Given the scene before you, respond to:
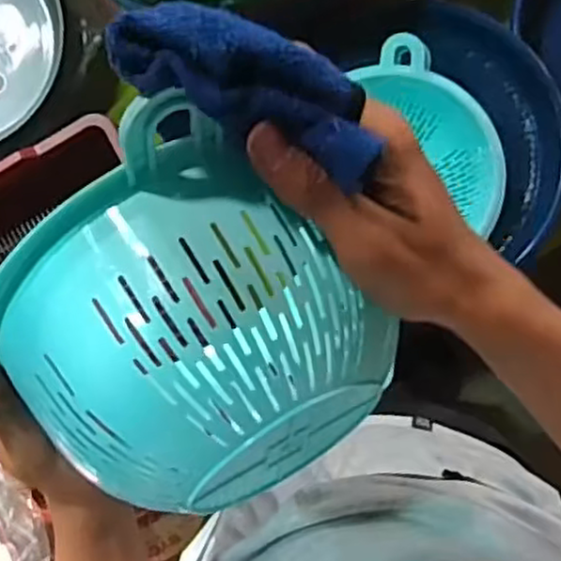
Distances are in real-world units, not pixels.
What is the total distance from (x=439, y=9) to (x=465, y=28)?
1.52 inches

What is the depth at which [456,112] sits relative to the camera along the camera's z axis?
0.752m

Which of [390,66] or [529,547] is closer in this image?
[529,547]

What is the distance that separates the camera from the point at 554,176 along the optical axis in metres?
0.820

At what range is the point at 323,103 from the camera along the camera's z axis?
0.257 meters

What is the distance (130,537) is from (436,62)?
0.671m

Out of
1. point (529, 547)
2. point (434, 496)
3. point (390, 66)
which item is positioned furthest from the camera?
point (390, 66)

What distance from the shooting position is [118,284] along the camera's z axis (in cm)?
28.7

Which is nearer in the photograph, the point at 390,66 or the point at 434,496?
the point at 434,496

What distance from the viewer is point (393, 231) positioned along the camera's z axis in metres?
0.283

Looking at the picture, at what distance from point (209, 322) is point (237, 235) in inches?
1.54

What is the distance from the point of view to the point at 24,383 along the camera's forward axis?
327 millimetres

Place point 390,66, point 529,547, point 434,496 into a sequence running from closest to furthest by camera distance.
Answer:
1. point 529,547
2. point 434,496
3. point 390,66

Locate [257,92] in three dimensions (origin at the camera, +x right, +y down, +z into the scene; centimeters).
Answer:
(-0.8, -6.6, 25.5)

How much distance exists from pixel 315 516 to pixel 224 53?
34.0 centimetres

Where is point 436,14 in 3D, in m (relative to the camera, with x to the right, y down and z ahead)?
(0.184, -0.314, 0.865)

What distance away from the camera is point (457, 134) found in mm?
774

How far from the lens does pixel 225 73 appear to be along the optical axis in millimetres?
251

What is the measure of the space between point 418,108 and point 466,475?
41.2cm

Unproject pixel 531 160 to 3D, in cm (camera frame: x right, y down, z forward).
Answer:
(28.9, -13.7, 83.6)

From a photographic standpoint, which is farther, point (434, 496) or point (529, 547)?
point (434, 496)

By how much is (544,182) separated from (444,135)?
0.134m

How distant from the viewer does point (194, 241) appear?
29.0cm
